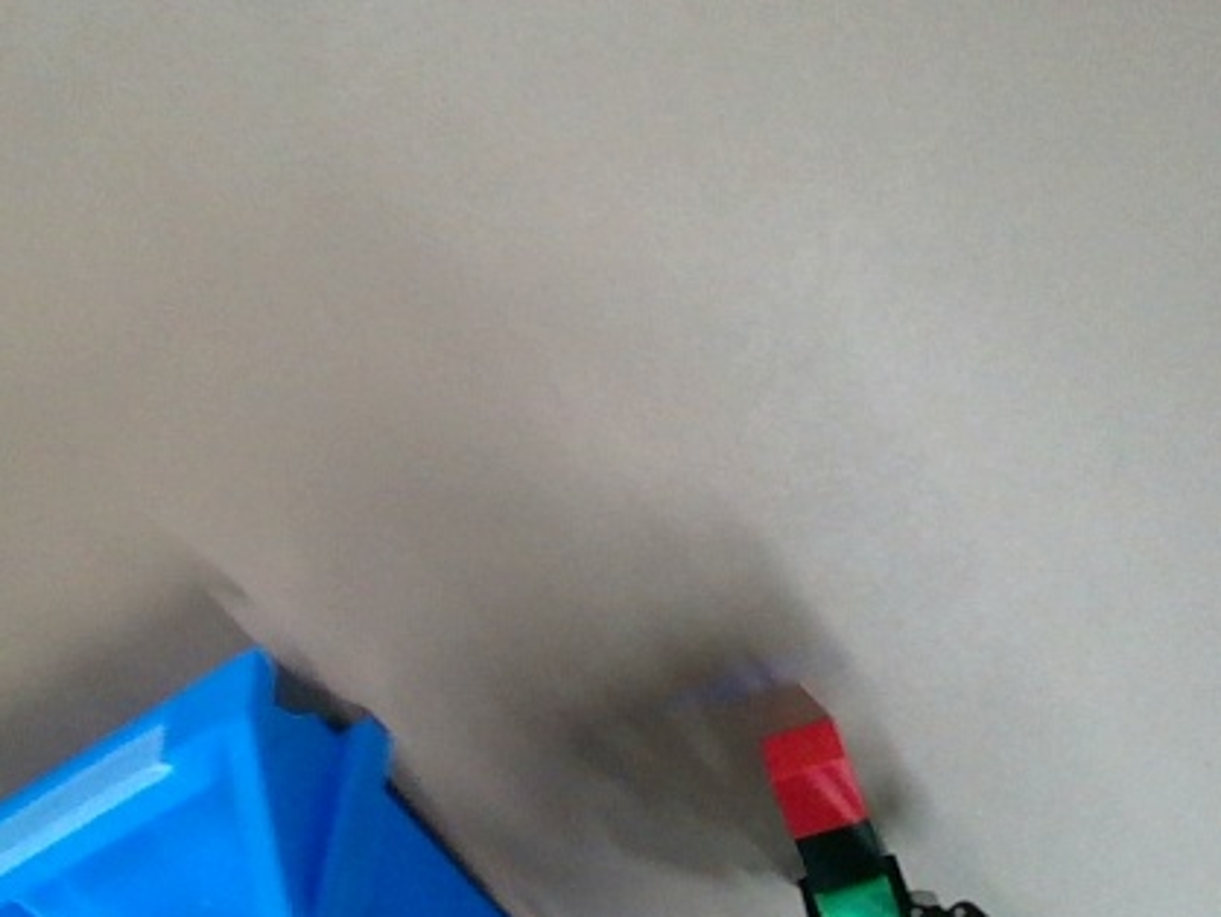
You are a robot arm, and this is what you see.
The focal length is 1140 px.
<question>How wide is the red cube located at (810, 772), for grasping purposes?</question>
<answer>Best guess: 3.3 centimeters.</answer>
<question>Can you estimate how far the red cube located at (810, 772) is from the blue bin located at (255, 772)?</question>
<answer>~22.4 centimeters</answer>
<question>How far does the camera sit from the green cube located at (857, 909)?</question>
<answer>Close to 46.1 centimeters.</answer>
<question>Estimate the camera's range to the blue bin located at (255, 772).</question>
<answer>Roughly 39.9 centimeters from the viewpoint.</answer>
